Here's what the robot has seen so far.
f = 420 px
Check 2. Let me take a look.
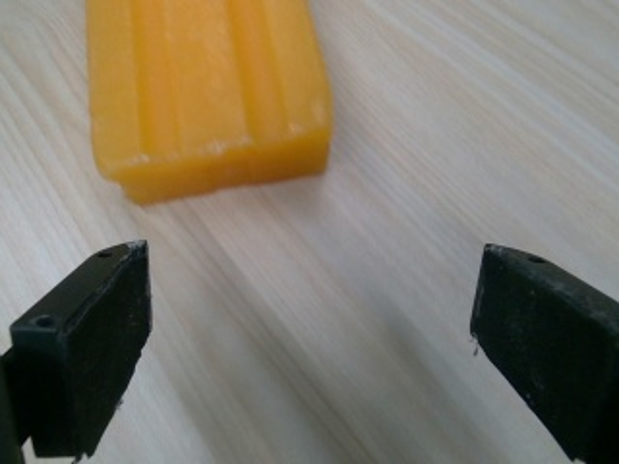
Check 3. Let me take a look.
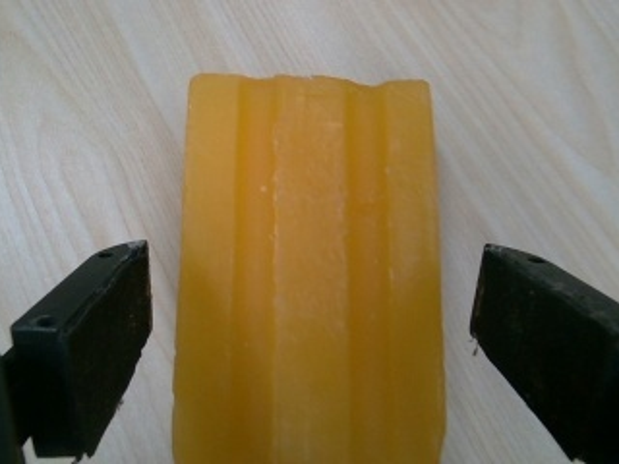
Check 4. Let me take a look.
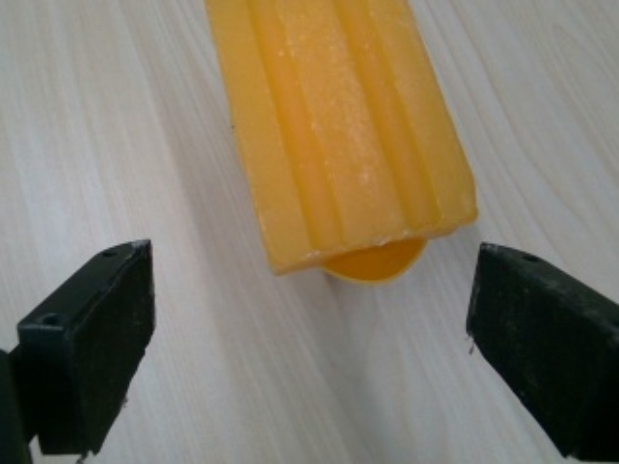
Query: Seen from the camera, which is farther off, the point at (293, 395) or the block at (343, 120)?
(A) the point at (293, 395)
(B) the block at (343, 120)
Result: A
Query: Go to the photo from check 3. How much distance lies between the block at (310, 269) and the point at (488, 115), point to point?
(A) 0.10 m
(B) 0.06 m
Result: A
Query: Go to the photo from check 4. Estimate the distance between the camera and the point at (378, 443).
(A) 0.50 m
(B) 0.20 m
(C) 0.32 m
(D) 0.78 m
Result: B
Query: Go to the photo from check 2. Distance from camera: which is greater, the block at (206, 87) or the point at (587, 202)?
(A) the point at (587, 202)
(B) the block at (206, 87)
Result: A
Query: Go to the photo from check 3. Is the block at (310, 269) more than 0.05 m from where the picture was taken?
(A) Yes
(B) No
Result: A
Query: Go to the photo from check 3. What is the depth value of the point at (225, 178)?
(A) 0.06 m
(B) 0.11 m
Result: B
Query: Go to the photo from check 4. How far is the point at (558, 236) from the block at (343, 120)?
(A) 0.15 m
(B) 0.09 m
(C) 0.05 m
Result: A
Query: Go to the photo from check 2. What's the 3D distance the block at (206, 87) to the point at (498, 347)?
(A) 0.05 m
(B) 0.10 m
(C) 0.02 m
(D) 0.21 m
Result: B
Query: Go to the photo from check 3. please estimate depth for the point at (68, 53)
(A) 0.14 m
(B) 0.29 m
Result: A
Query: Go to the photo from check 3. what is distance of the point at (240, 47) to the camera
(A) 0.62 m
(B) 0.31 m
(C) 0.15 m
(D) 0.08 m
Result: C
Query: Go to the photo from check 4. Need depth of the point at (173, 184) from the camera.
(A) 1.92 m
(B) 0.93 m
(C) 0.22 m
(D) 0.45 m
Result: C
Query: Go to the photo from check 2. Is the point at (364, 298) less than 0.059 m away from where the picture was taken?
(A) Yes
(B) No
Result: B
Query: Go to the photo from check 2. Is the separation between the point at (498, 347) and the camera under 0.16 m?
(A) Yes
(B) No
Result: A
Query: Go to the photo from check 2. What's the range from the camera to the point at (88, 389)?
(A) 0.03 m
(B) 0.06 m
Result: B
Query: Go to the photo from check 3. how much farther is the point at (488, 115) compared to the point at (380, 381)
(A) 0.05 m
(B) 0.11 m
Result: A
